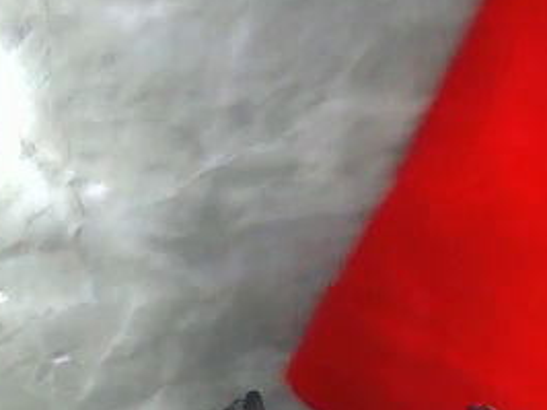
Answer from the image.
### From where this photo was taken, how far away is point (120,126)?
Point (120,126) appears at a camera distance of 5.7 inches.

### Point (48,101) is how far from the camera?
Point (48,101) has a depth from the camera of 5.6 inches.

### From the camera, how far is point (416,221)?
From the viewpoint of this photo, point (416,221) is 6.3 inches away.

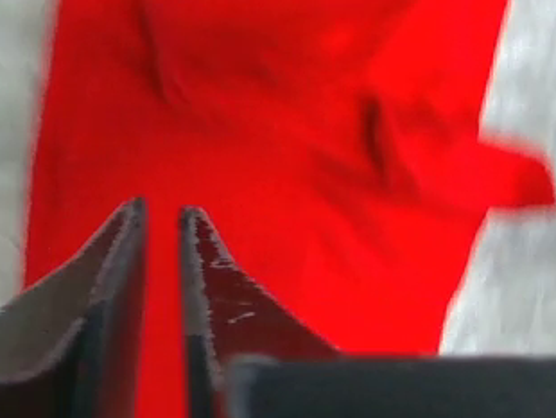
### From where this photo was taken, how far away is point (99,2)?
Point (99,2) appears at a camera distance of 8.9 inches.

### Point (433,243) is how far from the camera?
Point (433,243) has a depth from the camera of 13.8 inches.

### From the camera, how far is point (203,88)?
From the viewpoint of this photo, point (203,88) is 9.9 inches away.

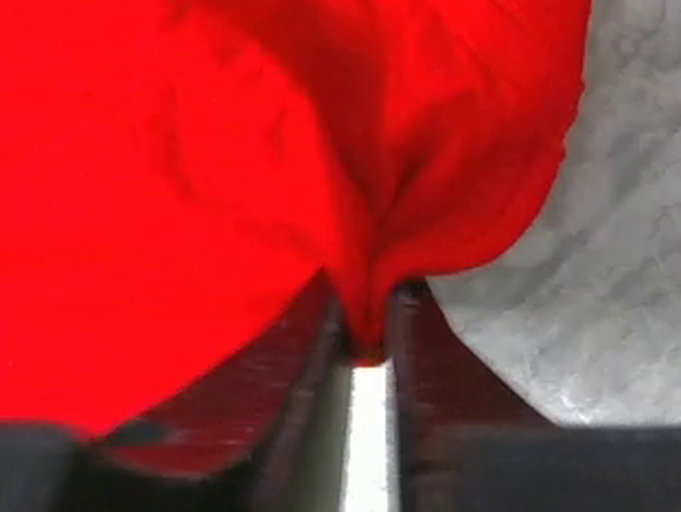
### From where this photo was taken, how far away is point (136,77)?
Point (136,77) appears at a camera distance of 5.5 inches.

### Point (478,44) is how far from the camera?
Point (478,44) has a depth from the camera of 5.0 inches.

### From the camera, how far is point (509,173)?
From the viewpoint of this photo, point (509,173) is 5.3 inches away.

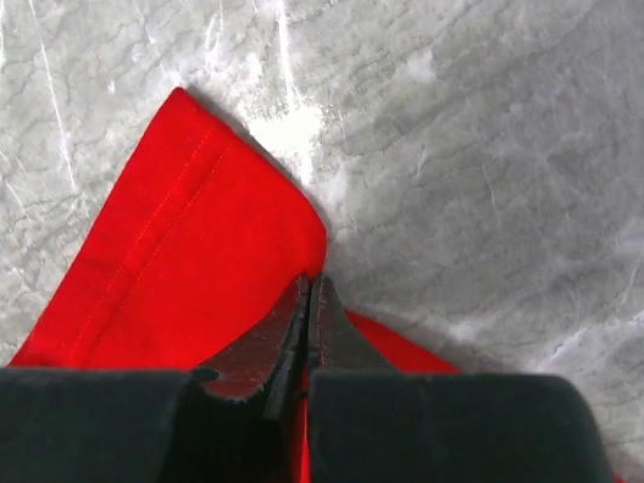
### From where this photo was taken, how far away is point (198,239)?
Point (198,239) appears at a camera distance of 6.0 inches.

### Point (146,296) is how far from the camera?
Point (146,296) has a depth from the camera of 6.4 inches.

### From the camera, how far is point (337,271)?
From the viewpoint of this photo, point (337,271) is 5.9 inches away.

